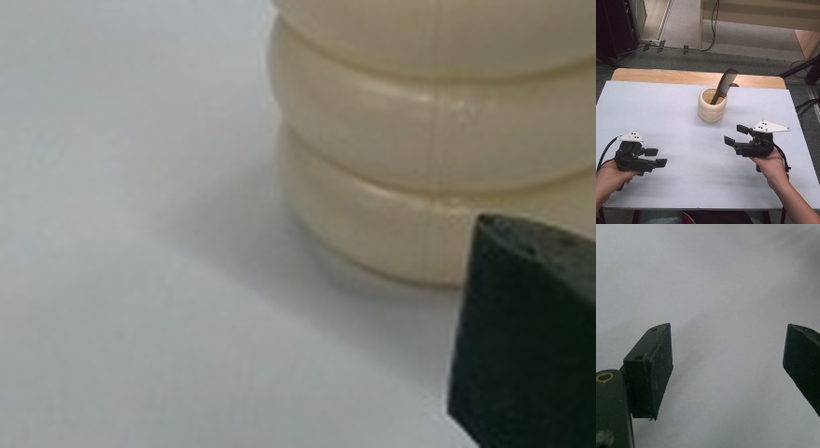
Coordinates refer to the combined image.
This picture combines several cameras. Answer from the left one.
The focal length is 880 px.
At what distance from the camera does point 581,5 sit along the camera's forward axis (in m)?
0.197

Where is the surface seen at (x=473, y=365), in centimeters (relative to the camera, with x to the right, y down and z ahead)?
(2.0, 1.6, 10.6)

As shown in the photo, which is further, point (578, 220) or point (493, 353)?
point (578, 220)

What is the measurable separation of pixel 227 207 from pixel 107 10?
0.510ft

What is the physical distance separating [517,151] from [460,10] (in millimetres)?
39

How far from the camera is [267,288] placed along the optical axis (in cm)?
25.9

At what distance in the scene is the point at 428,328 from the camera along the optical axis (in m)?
0.245

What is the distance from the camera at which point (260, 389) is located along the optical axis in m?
0.231

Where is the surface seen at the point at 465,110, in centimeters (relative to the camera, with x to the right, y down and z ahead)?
(3.7, -2.5, 21.6)

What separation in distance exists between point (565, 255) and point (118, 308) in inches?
6.97

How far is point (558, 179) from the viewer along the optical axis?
0.231m

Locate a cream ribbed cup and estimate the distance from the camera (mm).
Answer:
(481, 42), 200 mm

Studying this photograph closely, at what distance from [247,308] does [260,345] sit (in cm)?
1.5

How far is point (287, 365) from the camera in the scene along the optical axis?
23.7cm

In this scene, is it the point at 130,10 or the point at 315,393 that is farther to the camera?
the point at 130,10

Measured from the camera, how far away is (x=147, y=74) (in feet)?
1.157

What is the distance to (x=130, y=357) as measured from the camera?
0.790 feet

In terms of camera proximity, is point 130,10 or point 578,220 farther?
point 130,10
